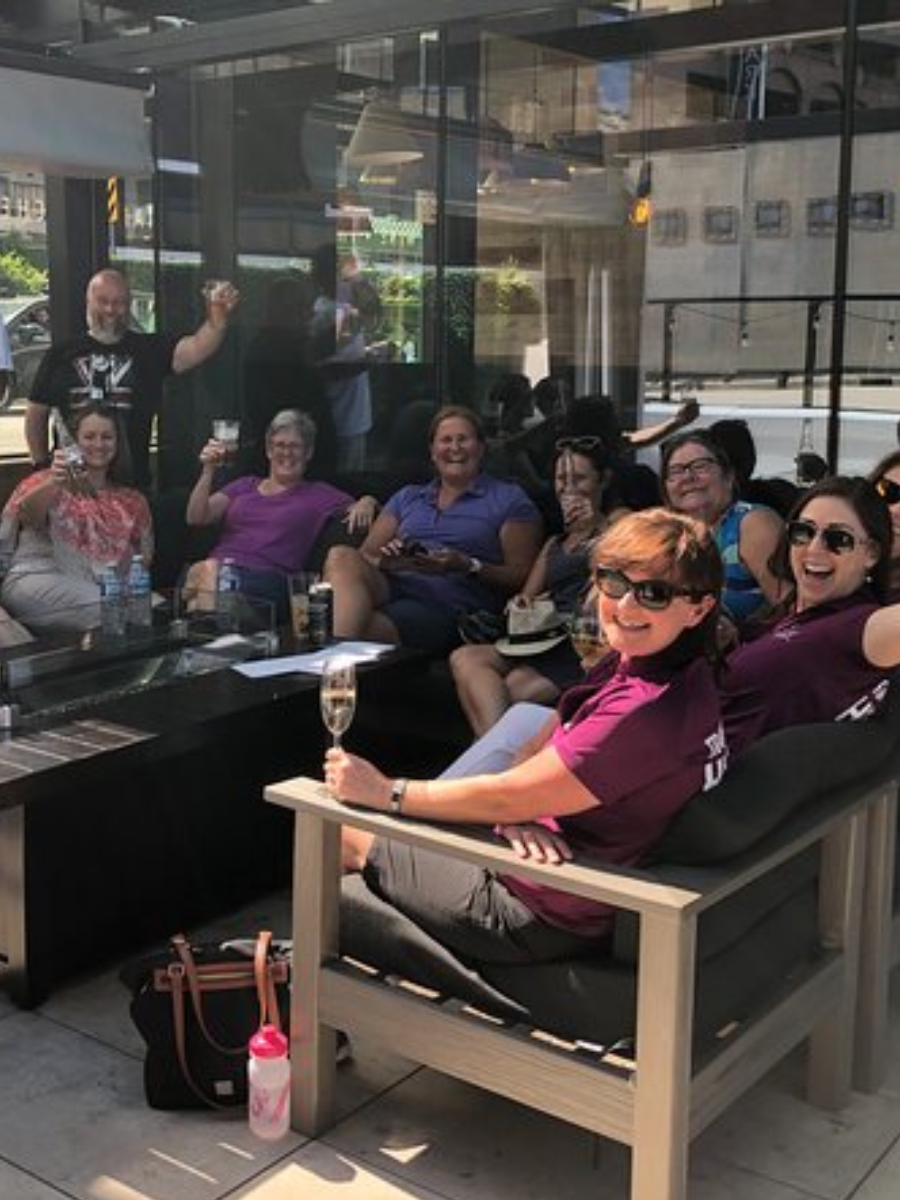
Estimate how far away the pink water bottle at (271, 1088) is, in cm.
272.5
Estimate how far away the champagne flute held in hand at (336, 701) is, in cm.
281.4
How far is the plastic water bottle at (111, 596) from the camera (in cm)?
430.1
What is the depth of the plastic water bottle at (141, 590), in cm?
450.4
